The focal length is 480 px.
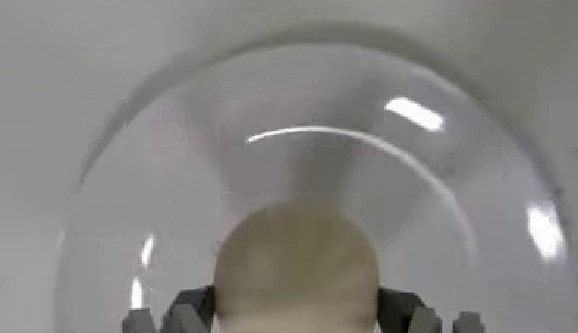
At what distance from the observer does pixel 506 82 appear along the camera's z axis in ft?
1.057

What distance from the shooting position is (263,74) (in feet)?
0.944

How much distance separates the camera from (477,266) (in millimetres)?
309

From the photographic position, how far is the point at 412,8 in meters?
0.317

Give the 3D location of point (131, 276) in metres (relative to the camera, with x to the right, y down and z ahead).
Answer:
(-0.099, 0.069, 0.295)

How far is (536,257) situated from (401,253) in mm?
82

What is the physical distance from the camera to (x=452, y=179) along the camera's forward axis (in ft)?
1.002

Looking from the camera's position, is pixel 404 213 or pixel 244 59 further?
pixel 404 213

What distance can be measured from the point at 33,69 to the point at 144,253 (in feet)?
0.448

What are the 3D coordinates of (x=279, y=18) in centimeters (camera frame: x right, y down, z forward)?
(-0.6, -9.5, 31.1)

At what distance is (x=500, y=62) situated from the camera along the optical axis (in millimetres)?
322

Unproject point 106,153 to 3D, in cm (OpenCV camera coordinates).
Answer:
(-10.7, -0.8, 27.7)

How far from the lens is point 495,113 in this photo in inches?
12.66

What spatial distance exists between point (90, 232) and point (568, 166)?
0.312 metres

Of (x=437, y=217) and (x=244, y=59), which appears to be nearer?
(x=244, y=59)

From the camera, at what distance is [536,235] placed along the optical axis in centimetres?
30.0

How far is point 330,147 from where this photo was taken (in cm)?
30.4

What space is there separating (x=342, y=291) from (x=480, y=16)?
211mm

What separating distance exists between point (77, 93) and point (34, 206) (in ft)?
0.254

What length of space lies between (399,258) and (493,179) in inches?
2.98
